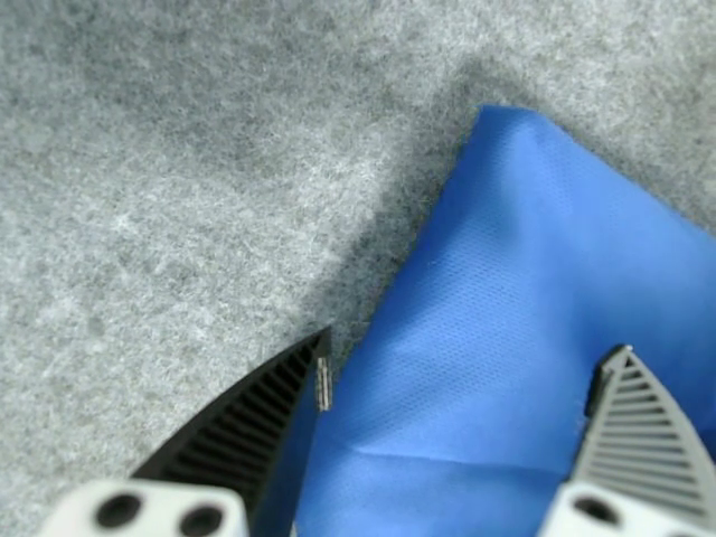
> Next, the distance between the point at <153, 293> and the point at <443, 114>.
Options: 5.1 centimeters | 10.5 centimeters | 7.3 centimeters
10.5 centimeters
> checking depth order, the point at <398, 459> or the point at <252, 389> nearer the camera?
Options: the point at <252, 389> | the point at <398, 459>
the point at <252, 389>
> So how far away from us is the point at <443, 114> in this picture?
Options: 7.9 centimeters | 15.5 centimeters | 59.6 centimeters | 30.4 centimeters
15.5 centimeters
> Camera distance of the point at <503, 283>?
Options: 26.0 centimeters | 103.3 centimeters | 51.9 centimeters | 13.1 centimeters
13.1 centimeters
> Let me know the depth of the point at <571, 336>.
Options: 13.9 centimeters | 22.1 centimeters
13.9 centimeters
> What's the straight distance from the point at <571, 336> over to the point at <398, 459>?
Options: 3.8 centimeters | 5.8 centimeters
5.8 centimeters
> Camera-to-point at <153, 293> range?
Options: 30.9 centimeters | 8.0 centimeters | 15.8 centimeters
15.8 centimeters
